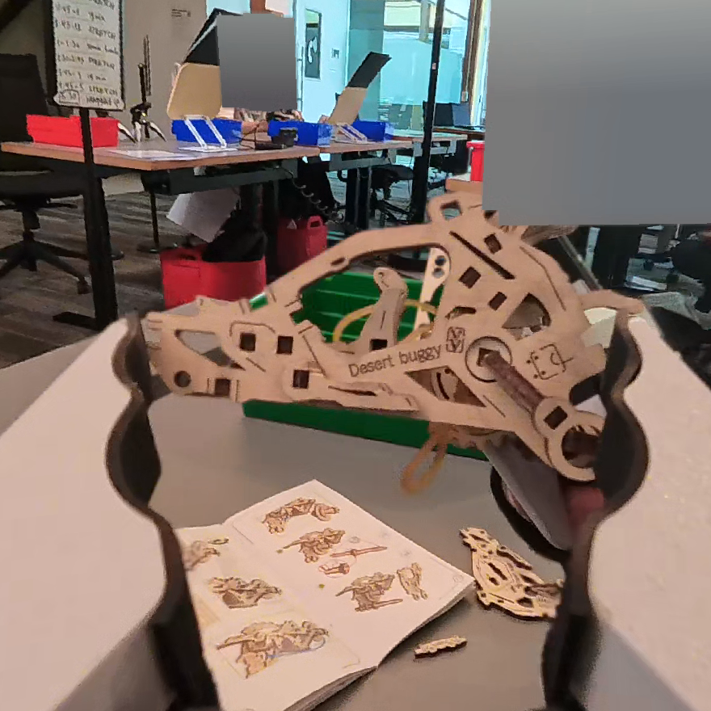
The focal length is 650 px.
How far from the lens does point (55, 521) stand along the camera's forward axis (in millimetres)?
81

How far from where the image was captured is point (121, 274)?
3629 mm

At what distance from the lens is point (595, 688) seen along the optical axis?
6.8 cm

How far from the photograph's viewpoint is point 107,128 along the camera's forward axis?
8.928 feet

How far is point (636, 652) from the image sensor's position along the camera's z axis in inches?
2.50

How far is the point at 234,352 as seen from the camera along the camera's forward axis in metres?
0.136

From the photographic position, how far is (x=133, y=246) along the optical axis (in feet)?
14.215
